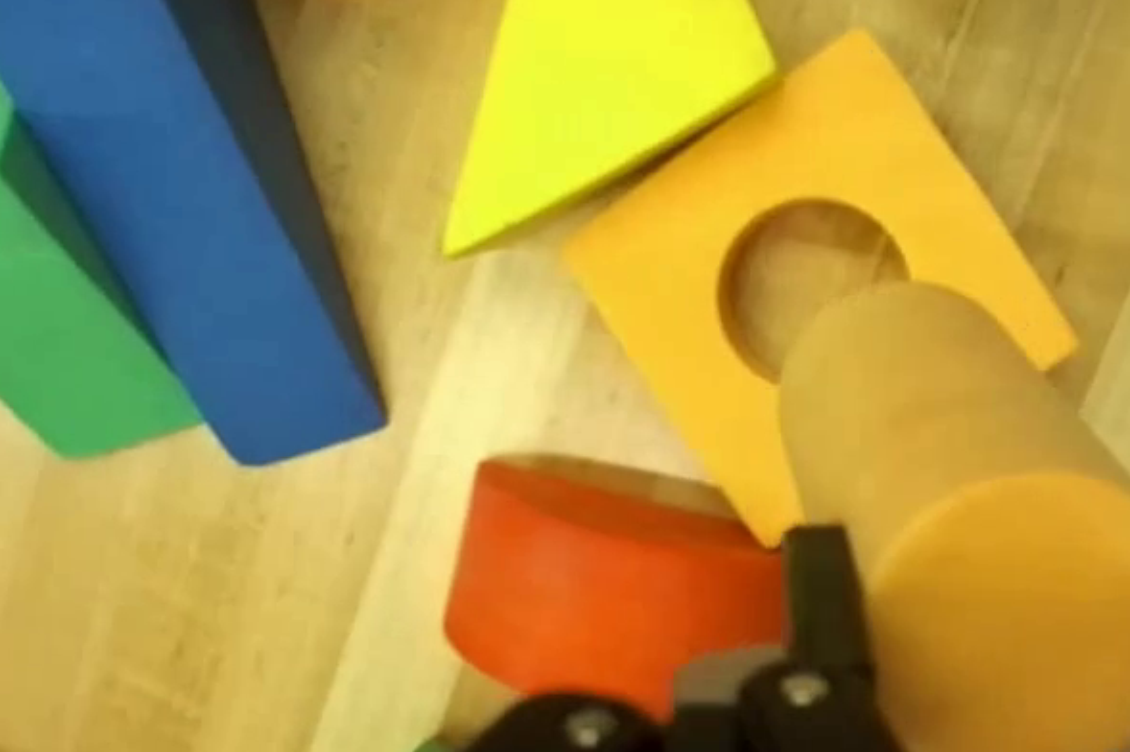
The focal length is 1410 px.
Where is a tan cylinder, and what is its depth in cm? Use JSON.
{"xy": [1027, 566], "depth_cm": 14.9}
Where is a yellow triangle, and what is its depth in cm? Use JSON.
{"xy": [635, 58], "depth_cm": 25.8}
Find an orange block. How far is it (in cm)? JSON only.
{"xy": [839, 141], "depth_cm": 27.3}
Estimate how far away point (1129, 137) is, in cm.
29.0
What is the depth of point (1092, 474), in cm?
14.8
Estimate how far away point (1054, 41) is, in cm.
28.9
